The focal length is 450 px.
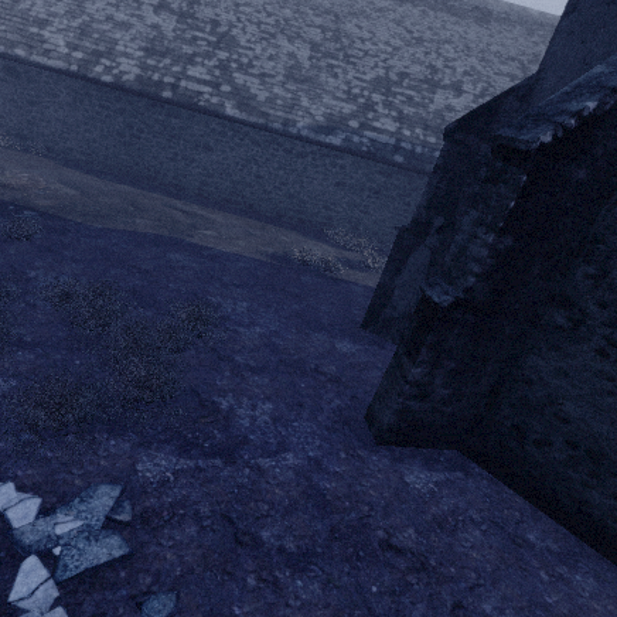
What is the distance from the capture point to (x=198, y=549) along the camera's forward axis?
13.4 feet

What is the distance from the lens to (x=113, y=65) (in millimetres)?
15302

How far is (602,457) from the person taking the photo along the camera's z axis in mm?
5470

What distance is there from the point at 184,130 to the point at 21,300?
10330 mm

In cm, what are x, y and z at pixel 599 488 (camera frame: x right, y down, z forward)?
(346, 218, 552)

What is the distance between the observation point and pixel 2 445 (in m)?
4.52

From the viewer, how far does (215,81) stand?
15657 millimetres

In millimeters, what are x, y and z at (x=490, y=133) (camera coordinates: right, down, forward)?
(2950, -2837, 7838)

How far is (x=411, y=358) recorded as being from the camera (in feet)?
19.4

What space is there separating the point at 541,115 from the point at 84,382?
624 cm

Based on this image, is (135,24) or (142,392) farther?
(135,24)

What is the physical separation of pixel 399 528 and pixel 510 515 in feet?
5.51

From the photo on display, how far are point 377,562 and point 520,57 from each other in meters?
19.7

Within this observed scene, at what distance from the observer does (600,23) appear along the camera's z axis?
602cm

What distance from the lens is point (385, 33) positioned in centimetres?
1793

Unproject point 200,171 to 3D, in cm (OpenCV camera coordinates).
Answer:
(-387, -477, 1609)

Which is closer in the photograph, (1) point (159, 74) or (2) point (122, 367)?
(2) point (122, 367)

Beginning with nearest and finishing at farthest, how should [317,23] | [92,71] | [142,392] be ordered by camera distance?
1. [142,392]
2. [92,71]
3. [317,23]

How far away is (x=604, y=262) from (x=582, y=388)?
4.86 ft

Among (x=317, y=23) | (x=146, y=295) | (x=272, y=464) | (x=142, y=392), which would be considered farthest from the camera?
(x=317, y=23)

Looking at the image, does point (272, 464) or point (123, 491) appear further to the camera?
point (272, 464)

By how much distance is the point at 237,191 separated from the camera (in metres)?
16.3

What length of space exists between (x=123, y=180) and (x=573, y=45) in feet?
44.8
